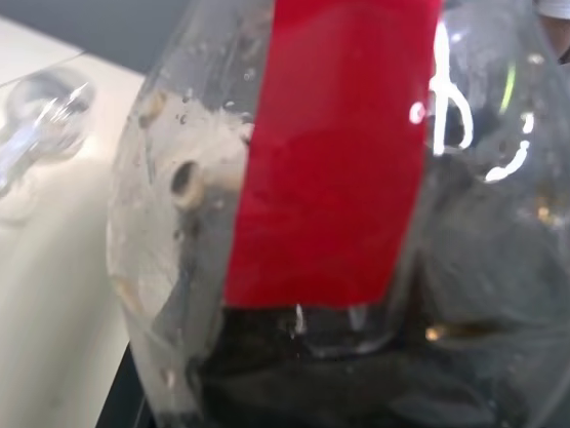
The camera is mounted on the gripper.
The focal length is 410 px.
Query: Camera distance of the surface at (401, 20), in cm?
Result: 9.9 cm.
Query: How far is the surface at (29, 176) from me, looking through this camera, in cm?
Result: 33.2 cm.
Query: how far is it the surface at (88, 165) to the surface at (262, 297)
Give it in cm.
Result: 34.3 cm.
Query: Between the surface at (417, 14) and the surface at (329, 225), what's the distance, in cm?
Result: 5.7 cm.
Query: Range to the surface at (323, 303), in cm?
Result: 8.0 cm.
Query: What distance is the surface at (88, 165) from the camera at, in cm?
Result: 37.1 cm.
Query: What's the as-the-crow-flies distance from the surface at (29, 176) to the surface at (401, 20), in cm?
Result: 33.9 cm.
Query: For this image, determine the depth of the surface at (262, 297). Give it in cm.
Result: 8.6 cm.
